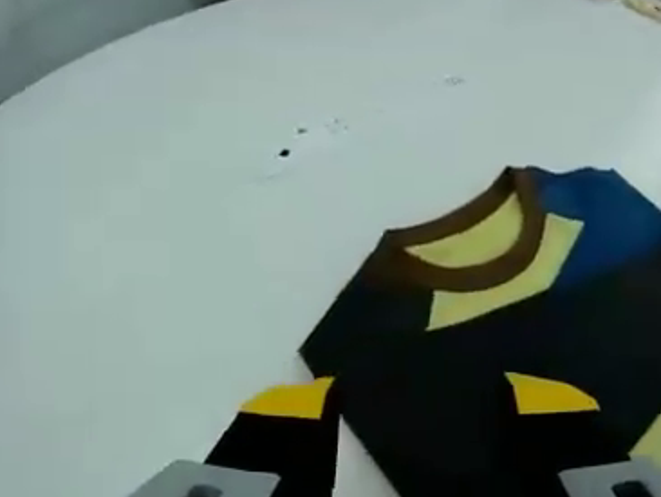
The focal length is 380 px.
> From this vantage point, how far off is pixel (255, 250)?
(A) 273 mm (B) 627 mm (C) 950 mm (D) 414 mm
(A)
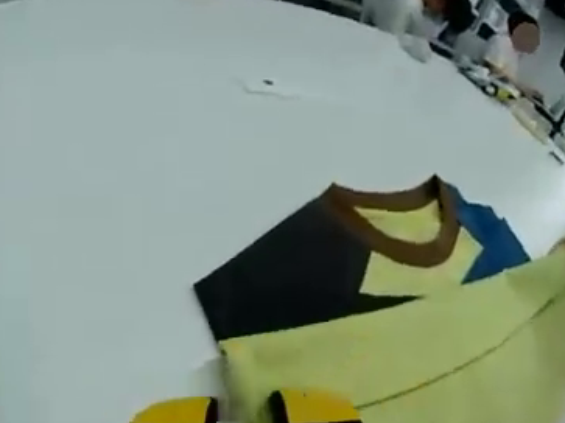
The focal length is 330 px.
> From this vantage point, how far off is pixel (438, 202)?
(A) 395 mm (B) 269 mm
(B)
